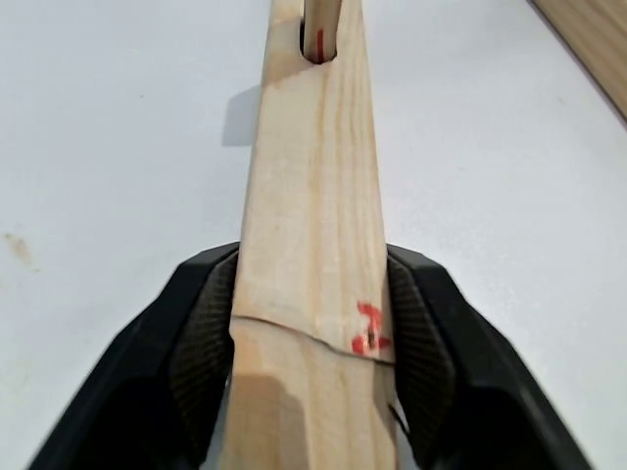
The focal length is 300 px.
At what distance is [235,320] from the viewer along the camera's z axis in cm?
7.3

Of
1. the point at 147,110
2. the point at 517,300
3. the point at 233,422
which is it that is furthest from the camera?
the point at 147,110

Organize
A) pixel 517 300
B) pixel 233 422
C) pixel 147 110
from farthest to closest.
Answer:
1. pixel 147 110
2. pixel 517 300
3. pixel 233 422

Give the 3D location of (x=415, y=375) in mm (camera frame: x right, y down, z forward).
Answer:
(23, 30, 67)

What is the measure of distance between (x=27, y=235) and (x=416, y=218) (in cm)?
13.5

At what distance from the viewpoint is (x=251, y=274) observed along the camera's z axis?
0.077 metres

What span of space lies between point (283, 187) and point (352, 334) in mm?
47

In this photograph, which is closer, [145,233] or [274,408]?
[274,408]

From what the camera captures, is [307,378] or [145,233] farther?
[145,233]

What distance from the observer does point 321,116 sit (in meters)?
0.100

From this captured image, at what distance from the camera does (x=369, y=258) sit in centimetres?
8.1

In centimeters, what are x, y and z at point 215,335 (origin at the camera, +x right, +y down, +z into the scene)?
(-2.4, 2.3, 7.3)

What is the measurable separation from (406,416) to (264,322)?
0.041 metres

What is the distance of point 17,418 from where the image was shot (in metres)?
0.077

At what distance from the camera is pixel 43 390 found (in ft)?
0.264

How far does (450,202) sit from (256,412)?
9.3 centimetres

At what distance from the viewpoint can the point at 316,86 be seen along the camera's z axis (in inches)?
4.10

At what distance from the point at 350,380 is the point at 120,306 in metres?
0.072

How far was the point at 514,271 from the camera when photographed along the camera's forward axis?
9.8 cm

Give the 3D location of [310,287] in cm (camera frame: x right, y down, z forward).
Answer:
(-0.1, 1.1, 7.6)

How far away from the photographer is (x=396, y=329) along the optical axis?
75 millimetres

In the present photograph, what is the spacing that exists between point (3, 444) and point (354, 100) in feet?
0.467
